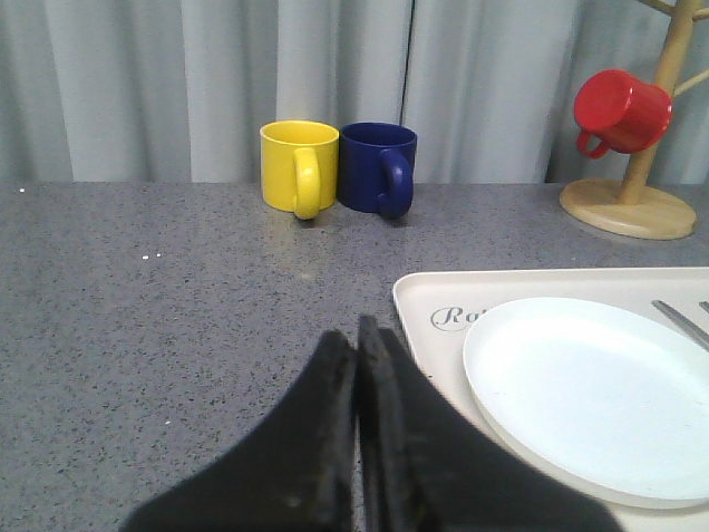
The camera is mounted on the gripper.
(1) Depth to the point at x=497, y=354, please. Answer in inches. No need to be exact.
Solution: I'd estimate 16 in.
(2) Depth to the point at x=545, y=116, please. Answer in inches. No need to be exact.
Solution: I'd estimate 27 in.
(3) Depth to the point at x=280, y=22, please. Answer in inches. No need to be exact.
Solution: I'd estimate 23 in.
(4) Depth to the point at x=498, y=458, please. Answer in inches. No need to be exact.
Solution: I'd estimate 3 in.
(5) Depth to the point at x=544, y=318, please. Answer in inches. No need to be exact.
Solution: I'd estimate 17 in.
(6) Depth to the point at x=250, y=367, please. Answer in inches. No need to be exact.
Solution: I'd estimate 15 in.
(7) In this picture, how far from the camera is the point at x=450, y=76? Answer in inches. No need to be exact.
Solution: It's 25 in away.
